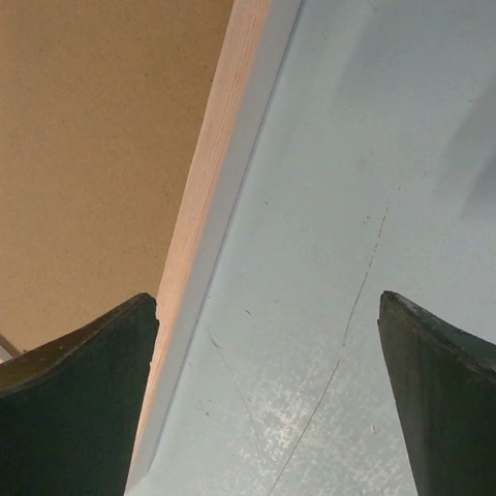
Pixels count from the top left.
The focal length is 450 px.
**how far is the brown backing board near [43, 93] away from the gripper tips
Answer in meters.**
Estimated at 0.194 m.

